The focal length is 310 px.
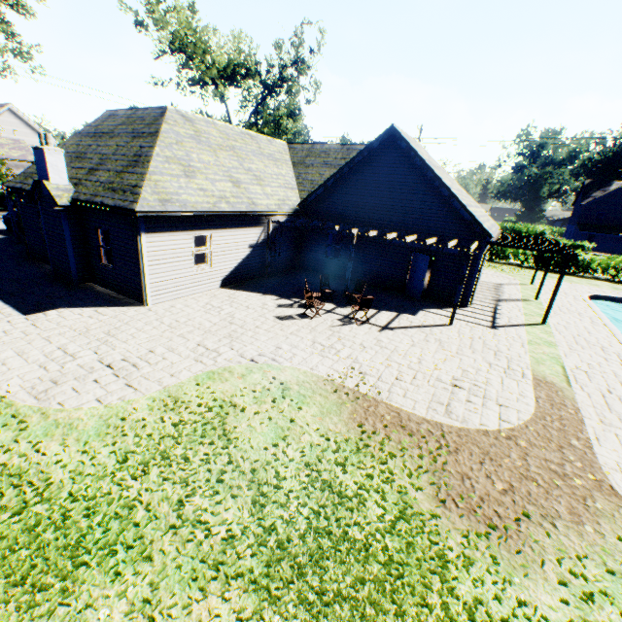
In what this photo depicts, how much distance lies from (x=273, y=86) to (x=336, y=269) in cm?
2593

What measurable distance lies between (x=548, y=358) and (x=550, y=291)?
12.5 metres

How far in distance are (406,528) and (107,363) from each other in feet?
24.9

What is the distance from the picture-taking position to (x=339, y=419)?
677 centimetres

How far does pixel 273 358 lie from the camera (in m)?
8.94

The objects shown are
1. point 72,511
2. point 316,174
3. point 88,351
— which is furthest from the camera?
point 316,174

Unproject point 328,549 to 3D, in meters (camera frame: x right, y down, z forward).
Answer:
(0.23, 3.21, 4.18)

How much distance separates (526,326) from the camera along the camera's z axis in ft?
44.4

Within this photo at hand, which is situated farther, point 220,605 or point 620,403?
point 620,403

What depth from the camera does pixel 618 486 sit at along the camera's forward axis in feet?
18.8

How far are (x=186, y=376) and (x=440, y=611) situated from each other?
643cm

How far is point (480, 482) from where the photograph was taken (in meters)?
5.54

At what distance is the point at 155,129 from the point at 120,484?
14756mm

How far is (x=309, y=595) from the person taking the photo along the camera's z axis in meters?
3.76

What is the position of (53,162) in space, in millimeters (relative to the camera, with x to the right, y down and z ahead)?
(-9770, -5633, 11820)

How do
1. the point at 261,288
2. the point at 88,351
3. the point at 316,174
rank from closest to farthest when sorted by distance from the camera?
the point at 88,351 → the point at 261,288 → the point at 316,174

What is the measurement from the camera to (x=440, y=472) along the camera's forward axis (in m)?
5.66

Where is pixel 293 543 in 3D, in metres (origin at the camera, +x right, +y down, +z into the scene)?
(-0.25, 3.21, 4.29)

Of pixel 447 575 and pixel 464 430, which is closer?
pixel 447 575

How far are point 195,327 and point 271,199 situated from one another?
30.0 ft

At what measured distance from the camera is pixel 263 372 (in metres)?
8.20

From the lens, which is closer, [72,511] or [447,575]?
[447,575]

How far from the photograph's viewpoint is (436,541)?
444cm
